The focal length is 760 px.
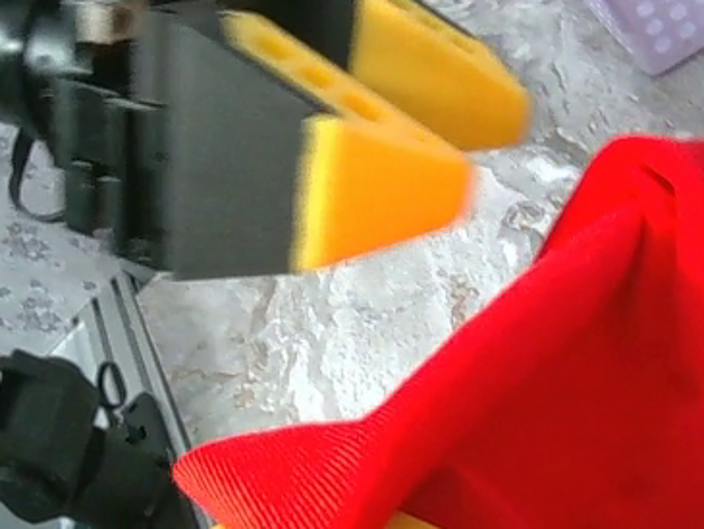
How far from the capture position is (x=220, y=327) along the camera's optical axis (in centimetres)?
61.0

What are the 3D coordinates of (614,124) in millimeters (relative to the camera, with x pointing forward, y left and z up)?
(476, -162, 87)

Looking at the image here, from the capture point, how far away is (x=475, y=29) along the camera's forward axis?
63.3cm

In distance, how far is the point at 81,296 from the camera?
784mm

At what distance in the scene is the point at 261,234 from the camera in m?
0.158

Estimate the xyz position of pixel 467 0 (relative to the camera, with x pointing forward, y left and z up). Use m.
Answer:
(0.669, -0.102, 0.233)

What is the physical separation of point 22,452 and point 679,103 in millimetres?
438

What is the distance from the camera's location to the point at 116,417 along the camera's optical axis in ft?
1.972

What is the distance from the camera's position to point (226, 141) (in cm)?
15.2

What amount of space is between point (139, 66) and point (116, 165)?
25 mm

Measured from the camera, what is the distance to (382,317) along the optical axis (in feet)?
1.646

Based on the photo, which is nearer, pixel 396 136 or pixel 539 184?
pixel 396 136

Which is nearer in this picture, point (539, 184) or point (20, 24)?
point (20, 24)

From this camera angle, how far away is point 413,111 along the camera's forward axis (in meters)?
0.226

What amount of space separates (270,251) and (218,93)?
0.034m

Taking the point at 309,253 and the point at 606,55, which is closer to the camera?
the point at 309,253

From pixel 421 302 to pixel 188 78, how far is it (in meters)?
0.353
